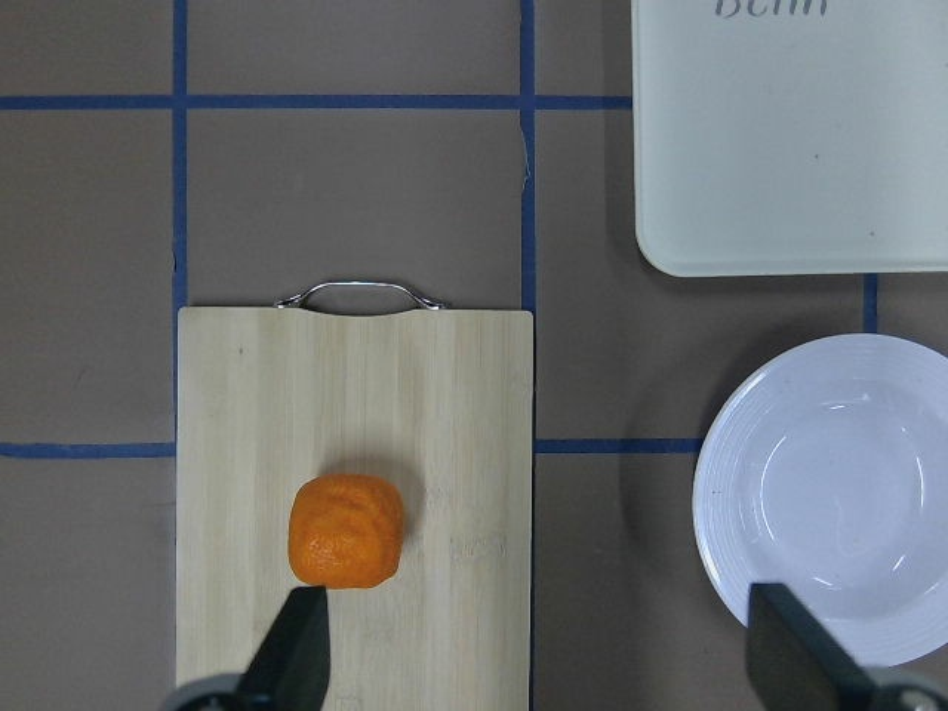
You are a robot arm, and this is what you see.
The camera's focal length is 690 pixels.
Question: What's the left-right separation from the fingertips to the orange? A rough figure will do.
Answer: The horizontal offset in the image from the tool tip to the orange is 0.09 m left.

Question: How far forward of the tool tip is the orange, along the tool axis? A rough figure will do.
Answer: In the gripper's forward direction, the gap from the tips to the orange measures 0.24 m.

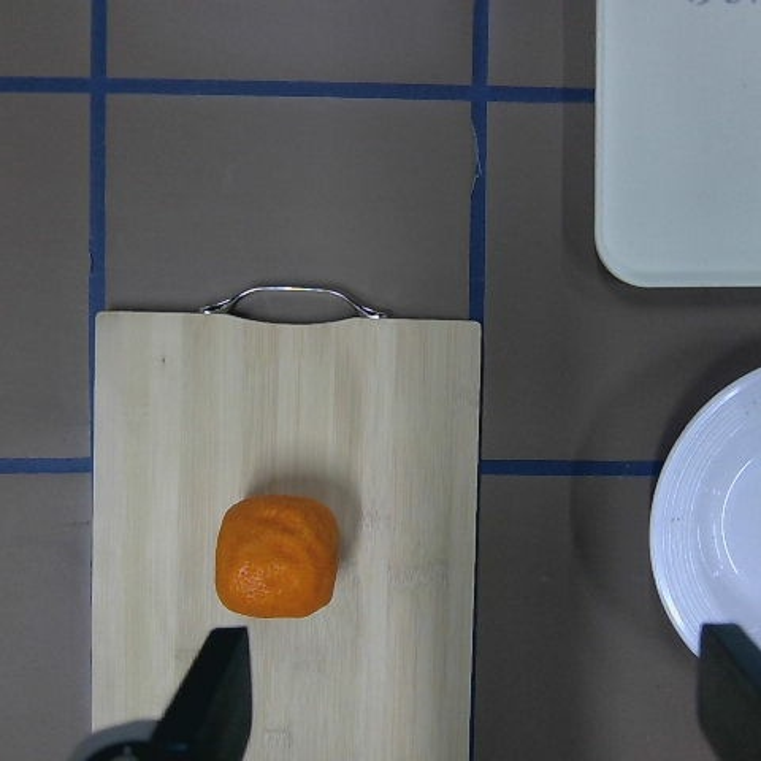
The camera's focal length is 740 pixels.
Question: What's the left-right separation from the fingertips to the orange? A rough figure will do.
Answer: The horizontal offset in the image from the tool tip to the orange is 0.09 m left.

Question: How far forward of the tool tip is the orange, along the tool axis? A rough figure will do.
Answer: In the gripper's forward direction, the gap from the tips to the orange measures 0.23 m.

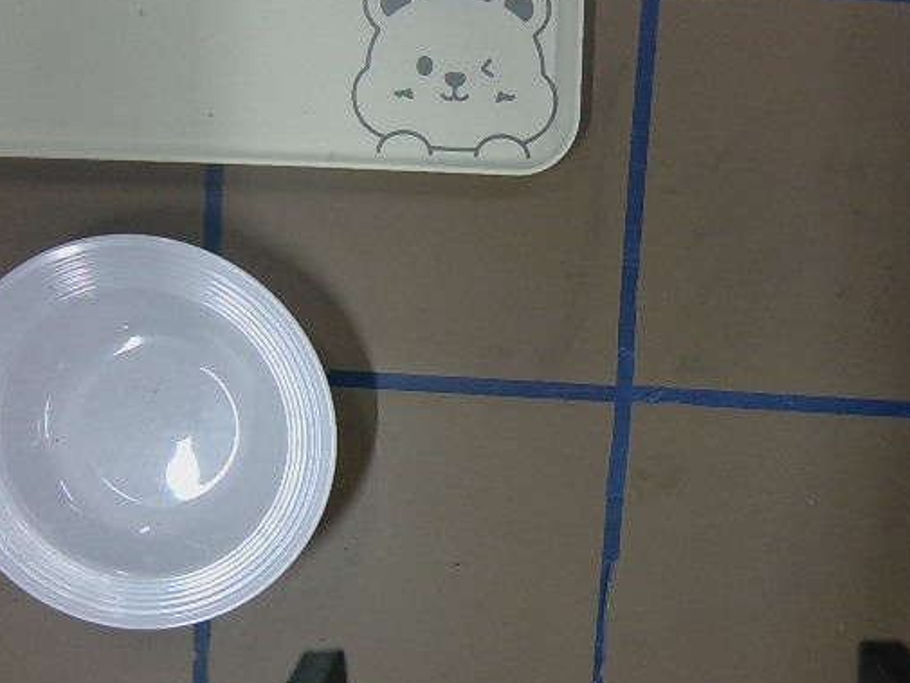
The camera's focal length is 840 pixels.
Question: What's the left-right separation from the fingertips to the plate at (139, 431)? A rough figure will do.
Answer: The horizontal offset in the image from the tool tip to the plate is 0.24 m left.

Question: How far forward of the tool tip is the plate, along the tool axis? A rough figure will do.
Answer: In the gripper's forward direction, the gap from the tips to the plate measures 0.33 m.

